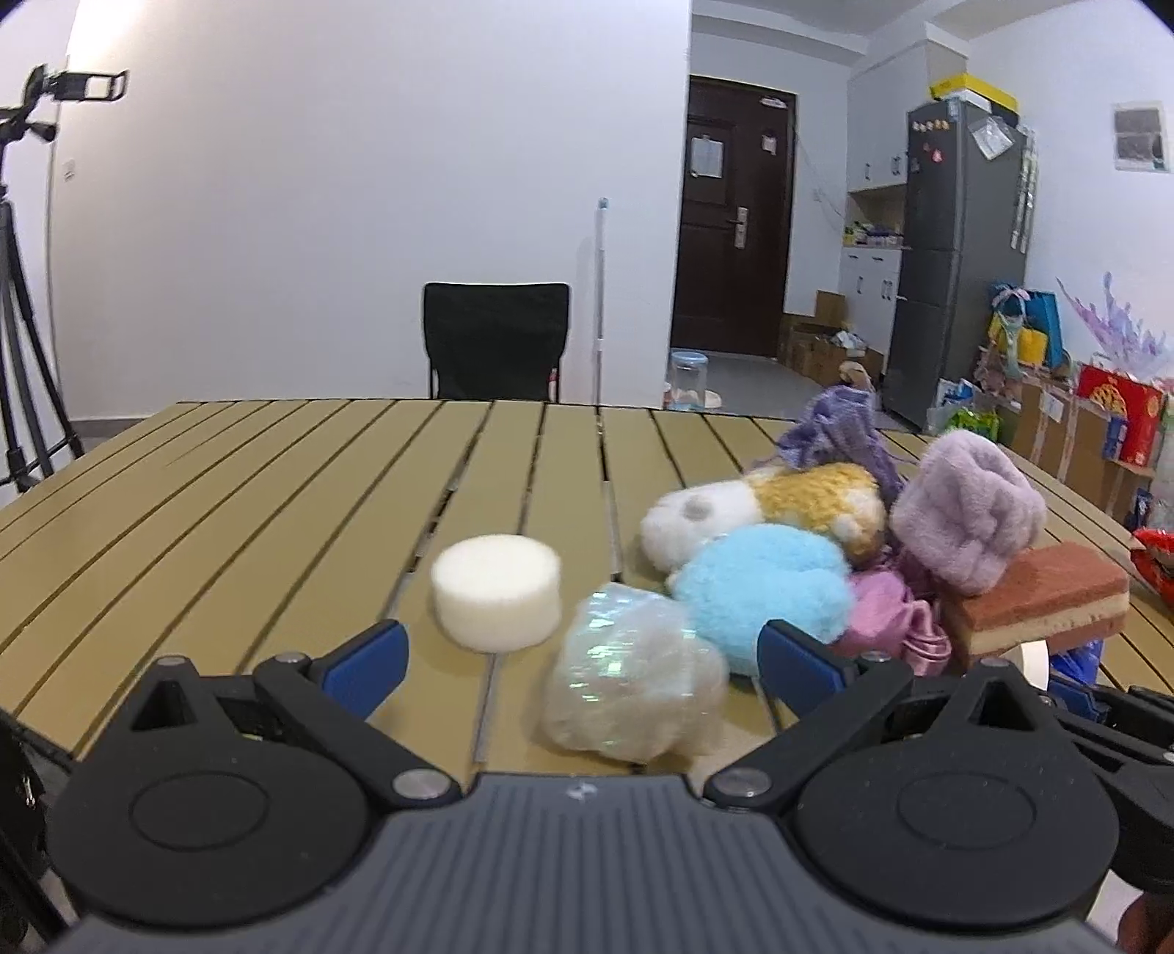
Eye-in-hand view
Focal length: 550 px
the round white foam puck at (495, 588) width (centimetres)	5.7
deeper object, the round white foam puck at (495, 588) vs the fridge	fridge
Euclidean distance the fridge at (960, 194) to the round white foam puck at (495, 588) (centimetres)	282.7
